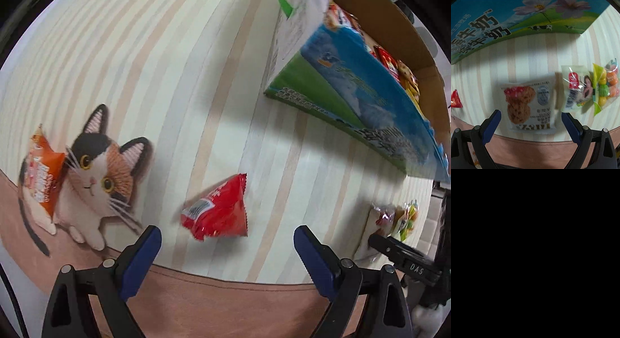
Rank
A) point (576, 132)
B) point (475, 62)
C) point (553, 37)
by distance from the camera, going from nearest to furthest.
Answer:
point (576, 132) → point (553, 37) → point (475, 62)

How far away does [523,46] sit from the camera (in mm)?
102

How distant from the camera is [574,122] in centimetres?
7.4

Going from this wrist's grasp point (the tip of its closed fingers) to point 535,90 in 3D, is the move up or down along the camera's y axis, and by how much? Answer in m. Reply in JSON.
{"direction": "up", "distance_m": 0.033}

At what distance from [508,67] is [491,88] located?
1.83 inches

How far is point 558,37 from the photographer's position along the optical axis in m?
0.095

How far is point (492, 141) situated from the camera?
0.143 metres

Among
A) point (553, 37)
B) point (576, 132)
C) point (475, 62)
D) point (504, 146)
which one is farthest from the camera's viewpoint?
point (504, 146)

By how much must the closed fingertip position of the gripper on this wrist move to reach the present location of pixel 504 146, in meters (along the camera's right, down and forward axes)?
(-0.071, 0.110, 0.012)

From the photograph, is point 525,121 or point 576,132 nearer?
point 576,132

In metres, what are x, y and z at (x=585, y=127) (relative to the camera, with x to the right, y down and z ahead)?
(0.053, 0.043, 0.063)

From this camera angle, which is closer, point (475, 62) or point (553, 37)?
point (553, 37)

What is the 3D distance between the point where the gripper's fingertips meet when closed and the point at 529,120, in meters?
0.019

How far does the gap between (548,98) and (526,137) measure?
0.088 meters

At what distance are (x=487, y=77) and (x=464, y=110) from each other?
0.134m

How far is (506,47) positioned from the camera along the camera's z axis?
0.105 metres

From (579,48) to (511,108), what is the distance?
5.42 inches

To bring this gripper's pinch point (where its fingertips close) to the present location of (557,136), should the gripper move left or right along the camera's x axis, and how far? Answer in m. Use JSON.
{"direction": "right", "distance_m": 0.044}

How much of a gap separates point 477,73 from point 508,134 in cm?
13.2

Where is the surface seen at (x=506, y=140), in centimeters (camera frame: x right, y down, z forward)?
(-6.2, 12.1, 13.4)

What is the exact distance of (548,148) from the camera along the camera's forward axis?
0.124 m

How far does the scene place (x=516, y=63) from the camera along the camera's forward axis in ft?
0.352

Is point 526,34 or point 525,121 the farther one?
point 525,121

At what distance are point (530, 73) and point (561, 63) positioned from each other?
4.3 centimetres

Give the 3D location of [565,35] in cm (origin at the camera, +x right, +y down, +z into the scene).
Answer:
(4.3, -6.9, 9.3)

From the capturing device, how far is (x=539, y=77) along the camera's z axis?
106 millimetres

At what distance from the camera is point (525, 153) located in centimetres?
13.4
